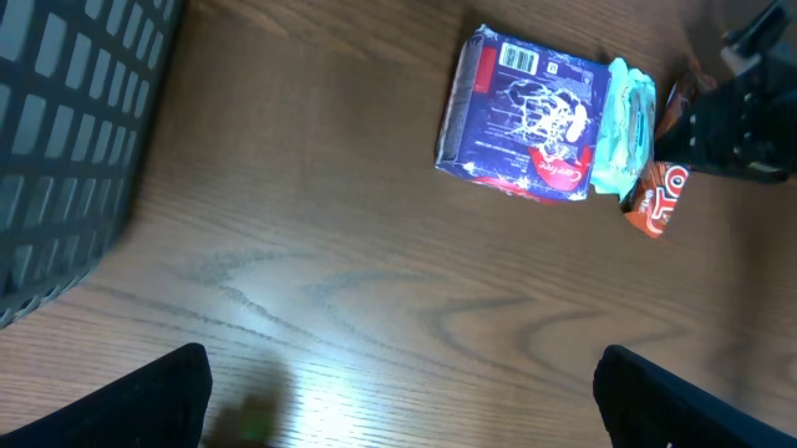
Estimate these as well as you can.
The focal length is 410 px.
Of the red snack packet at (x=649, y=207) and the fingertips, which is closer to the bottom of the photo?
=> the fingertips
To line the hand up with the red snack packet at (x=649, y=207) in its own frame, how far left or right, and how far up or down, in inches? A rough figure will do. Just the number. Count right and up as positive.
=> [+10, -3]
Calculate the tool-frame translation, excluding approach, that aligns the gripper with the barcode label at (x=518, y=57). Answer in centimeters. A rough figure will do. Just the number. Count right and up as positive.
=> [+10, +5]
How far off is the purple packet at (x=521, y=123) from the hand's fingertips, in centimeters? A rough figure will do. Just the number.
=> 28
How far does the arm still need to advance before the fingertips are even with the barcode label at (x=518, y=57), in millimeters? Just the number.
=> 283
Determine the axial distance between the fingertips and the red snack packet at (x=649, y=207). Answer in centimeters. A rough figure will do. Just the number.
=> 29
